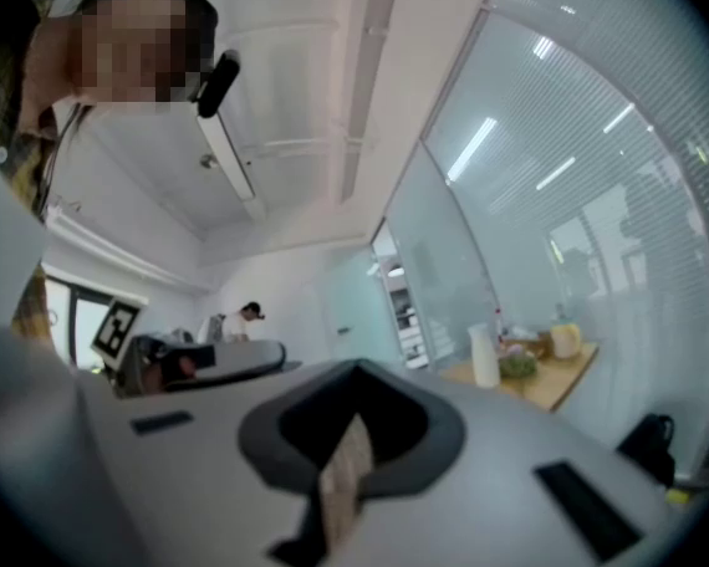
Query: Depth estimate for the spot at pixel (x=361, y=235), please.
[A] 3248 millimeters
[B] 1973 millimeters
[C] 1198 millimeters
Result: [A] 3248 millimeters
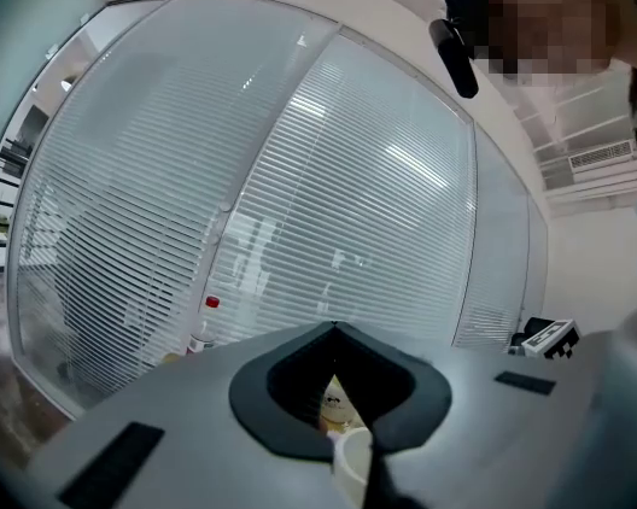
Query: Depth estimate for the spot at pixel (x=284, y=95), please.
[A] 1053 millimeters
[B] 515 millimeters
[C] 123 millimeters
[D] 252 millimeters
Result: [B] 515 millimeters
